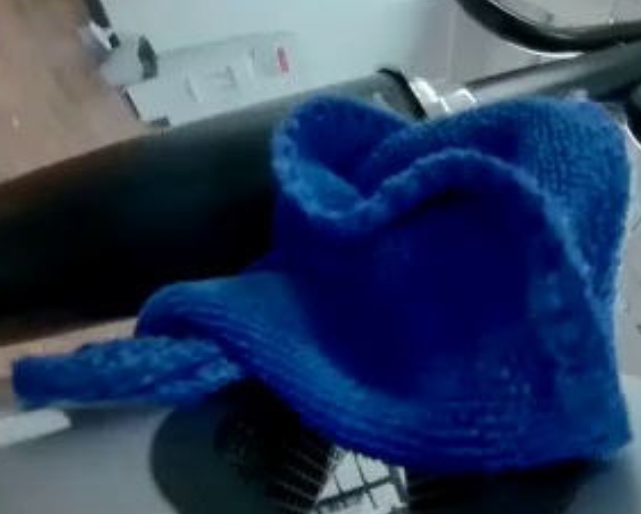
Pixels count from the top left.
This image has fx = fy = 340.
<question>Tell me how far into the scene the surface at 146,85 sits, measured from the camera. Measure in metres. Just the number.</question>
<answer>1.99</answer>
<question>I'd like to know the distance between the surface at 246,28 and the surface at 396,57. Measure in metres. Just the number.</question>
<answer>1.33</answer>
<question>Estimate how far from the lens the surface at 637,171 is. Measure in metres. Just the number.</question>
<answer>1.59</answer>
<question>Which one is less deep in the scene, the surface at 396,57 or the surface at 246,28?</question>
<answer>surface at 246,28</answer>
